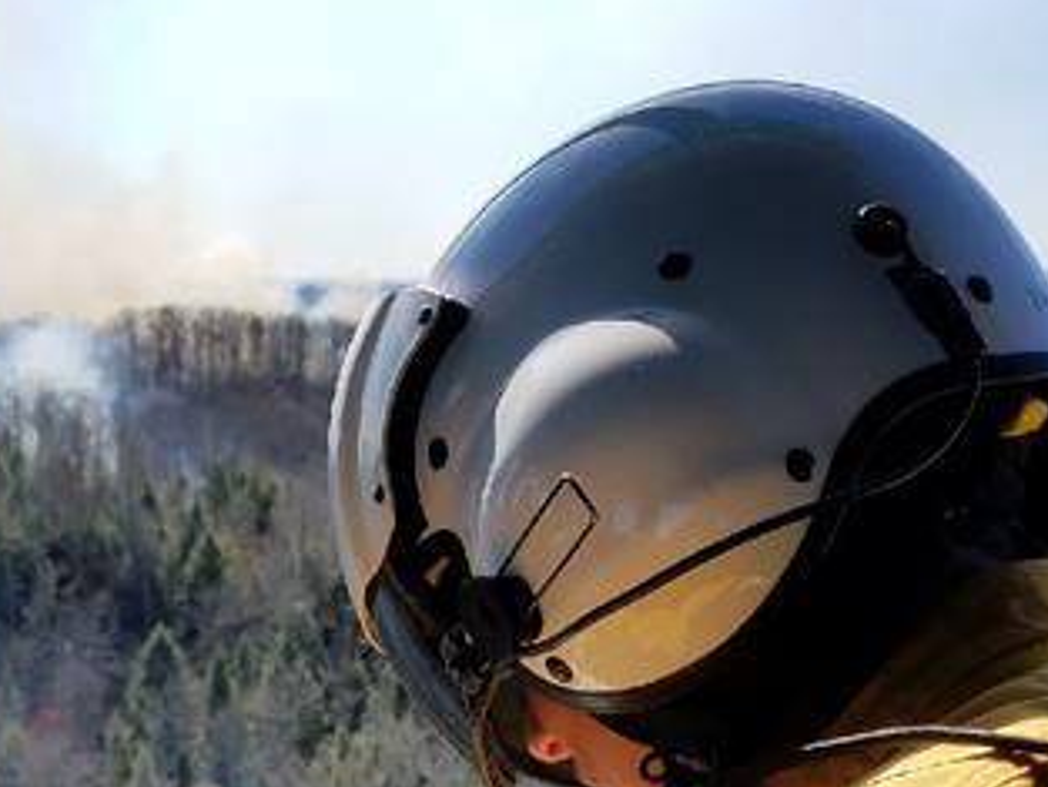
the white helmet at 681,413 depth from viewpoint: 90.0 centimeters.
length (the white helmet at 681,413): 26.6 centimeters.
